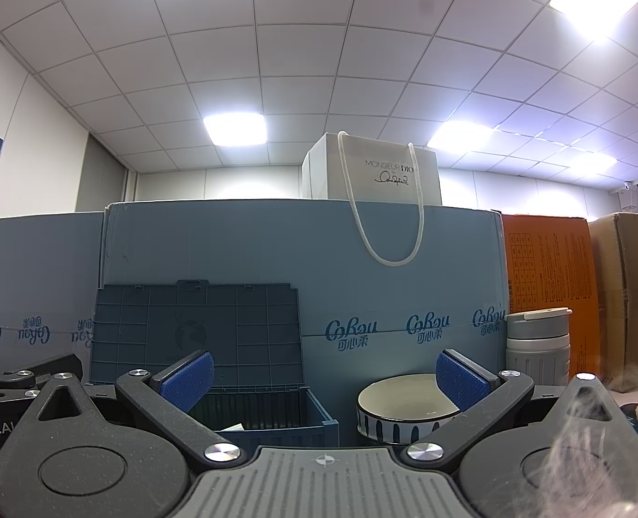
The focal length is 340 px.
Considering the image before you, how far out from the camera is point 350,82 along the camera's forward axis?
254.6 centimetres

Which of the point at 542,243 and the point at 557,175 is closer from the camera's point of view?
the point at 542,243

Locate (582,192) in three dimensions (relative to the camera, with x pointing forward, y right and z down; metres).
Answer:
(4.317, 4.264, -1.118)

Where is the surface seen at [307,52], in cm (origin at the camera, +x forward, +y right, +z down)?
(214.4, -8.2, -147.4)

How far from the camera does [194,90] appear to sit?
2493 millimetres

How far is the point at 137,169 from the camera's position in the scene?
12.862ft

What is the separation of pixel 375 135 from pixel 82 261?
3.52m

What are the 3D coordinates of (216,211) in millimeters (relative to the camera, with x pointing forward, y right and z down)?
(329, -101, -47)

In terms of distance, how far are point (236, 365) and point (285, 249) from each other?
4.72 inches

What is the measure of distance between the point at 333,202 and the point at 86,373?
0.33m

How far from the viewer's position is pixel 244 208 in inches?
13.19

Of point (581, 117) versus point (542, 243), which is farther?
point (581, 117)

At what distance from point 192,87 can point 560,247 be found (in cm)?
282.5

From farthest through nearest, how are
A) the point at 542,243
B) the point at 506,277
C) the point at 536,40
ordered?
the point at 536,40 → the point at 542,243 → the point at 506,277

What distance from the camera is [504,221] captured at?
424mm

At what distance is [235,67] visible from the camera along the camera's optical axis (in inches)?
88.70

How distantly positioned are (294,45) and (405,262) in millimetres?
2281

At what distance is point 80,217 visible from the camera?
1.056 ft

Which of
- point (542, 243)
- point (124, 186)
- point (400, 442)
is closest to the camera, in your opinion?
point (400, 442)

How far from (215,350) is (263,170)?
162.16 inches

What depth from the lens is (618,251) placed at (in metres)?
0.37

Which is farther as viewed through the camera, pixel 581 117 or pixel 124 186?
pixel 124 186

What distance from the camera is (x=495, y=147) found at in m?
3.55
